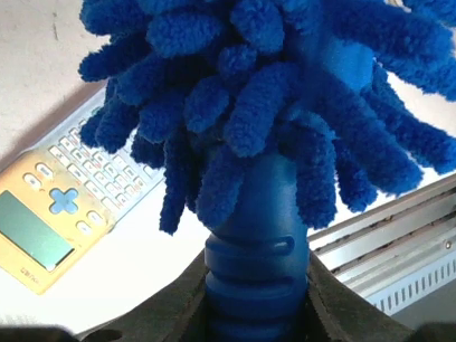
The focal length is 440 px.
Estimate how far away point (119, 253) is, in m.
0.336
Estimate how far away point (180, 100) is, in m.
0.090
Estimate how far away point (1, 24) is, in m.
0.275
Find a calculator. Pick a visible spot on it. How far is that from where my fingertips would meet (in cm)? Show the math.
Where the fingertips would meet: at (255, 251), depth: about 14.9 cm
Calculator: at (40, 215), depth: about 29.2 cm
Ahead = object depth - fingertip depth = 29.2 - 14.9 = 14.3 cm
Right of the fingertips: about -14.6 cm
Down from the fingertips: about -0.7 cm
Distance = sqrt(ahead^2 + right^2 + down^2) = sqrt(14.3^2 + (-14.6)^2 + (-0.7)^2) = 20.4 cm
